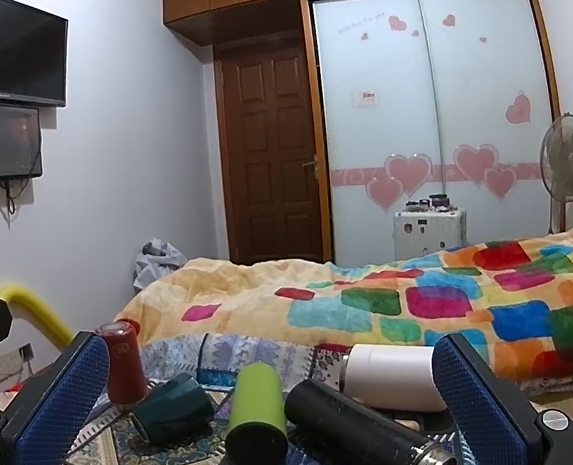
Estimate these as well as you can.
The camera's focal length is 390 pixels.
Seen from the camera, point (515, 235) lies at a depth of 2.1 m.
Between point (331, 82) and point (515, 235), the distance is 1.5 m.
The camera's distance to point (72, 303) comes out to 1.6 m.
